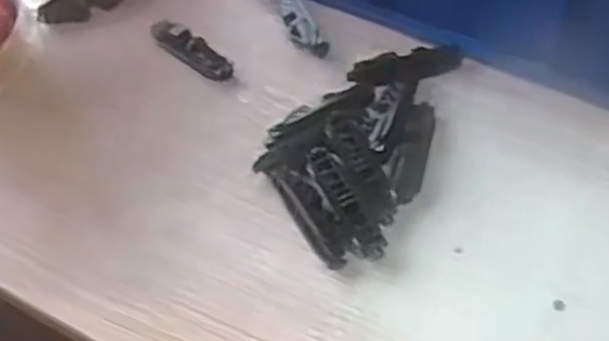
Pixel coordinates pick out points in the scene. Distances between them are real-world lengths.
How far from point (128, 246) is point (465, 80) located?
0.815 ft

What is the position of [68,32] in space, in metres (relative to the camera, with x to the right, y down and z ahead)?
(-0.177, -0.104, 0.585)

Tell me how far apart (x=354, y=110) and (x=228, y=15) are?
15.2cm

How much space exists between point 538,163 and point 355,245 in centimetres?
13.4

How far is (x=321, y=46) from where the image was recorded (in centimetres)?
53.3

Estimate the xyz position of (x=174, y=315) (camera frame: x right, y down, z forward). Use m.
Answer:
(-0.072, 0.081, 0.419)

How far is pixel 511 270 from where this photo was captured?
1.365 feet

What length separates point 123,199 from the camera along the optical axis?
19.36 inches

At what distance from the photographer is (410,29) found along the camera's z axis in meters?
0.54

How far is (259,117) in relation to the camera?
1.678ft

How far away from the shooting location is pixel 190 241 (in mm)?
455

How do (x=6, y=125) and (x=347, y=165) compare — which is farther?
(x=6, y=125)

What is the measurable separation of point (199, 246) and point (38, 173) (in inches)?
5.58

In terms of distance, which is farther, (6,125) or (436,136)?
(6,125)

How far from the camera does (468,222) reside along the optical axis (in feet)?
1.44

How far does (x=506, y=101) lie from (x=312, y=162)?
14.5cm

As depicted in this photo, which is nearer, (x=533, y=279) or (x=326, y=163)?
(x=533, y=279)

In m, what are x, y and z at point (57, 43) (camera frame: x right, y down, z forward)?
(-0.184, -0.095, 0.580)

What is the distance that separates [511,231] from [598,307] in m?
0.07

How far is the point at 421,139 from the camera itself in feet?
1.56

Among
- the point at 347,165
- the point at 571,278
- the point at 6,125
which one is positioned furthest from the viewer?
the point at 6,125

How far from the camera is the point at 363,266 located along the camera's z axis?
42.5 cm

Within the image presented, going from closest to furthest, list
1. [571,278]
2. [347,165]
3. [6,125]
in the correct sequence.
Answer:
[571,278] < [347,165] < [6,125]
